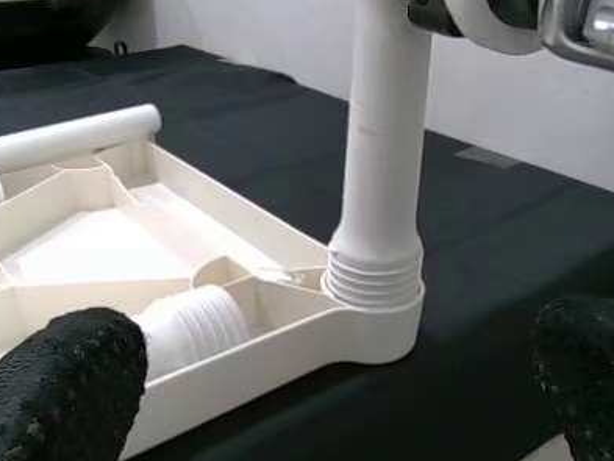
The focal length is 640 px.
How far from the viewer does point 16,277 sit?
15.30 inches

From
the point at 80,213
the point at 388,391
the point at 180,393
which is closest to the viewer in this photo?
the point at 180,393

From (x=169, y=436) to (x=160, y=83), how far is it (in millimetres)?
647

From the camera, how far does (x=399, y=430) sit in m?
0.32

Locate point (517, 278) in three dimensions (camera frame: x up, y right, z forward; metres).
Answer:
(-0.031, 0.132, 0.403)

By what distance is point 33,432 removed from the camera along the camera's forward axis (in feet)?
0.21

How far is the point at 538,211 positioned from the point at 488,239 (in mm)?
68

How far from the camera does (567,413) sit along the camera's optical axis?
0.09 meters

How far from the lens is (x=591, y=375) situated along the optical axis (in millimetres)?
83

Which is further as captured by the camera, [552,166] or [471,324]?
[552,166]

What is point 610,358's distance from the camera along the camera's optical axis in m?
0.08

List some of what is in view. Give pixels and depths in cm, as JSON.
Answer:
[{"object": "corner socket", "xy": [371, 303], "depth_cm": 30.8}]

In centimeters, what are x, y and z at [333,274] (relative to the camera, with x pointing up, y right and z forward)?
(-2.2, 1.3, 31.6)

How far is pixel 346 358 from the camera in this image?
0.31m

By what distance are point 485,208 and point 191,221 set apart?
22.3 centimetres

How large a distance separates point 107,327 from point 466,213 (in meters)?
0.43

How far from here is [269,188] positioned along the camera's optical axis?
52.8cm
